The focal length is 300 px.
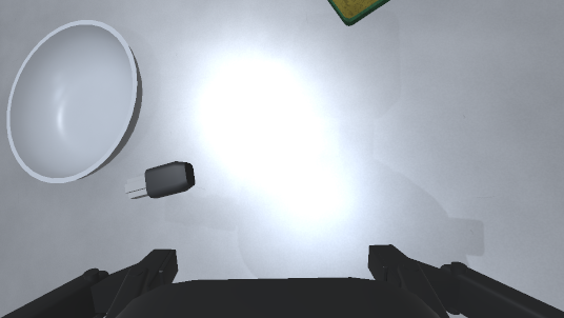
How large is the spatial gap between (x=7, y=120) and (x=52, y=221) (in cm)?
7.2

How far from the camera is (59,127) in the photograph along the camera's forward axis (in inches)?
7.74

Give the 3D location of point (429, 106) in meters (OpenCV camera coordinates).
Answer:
(0.071, -0.025, 0.149)

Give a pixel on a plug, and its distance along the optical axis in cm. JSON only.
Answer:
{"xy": [162, 181], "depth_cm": 16.3}

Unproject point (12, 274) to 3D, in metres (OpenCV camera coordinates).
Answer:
(-0.190, 0.081, 0.194)

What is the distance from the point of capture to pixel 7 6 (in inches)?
9.42

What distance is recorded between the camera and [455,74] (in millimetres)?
149

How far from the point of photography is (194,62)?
185 mm

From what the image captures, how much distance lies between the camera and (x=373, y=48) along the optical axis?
0.16 meters

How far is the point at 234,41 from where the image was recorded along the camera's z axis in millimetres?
181

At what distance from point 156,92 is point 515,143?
0.20m

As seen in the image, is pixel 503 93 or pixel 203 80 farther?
pixel 203 80

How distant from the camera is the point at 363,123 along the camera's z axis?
0.15 m

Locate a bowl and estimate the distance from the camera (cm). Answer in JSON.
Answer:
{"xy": [74, 102], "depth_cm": 19.9}

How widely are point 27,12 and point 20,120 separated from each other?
110mm

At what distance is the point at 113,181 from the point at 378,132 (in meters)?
0.16

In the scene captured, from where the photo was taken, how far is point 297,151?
16.1 cm
